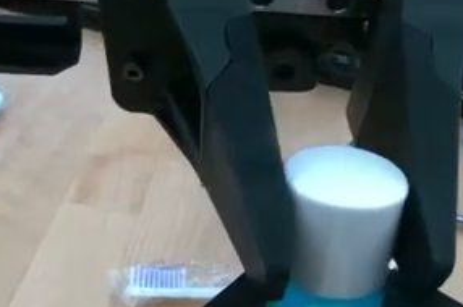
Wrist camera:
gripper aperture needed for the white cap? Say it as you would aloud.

Two centimetres.

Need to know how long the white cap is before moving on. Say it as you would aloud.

Three centimetres.

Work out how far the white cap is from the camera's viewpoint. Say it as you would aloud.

Nine centimetres.

